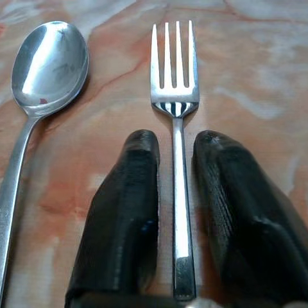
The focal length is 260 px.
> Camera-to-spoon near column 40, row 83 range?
approximately 11.5 centimeters
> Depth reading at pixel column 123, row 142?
approximately 10.7 centimeters
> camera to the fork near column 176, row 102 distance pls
approximately 11.6 centimeters
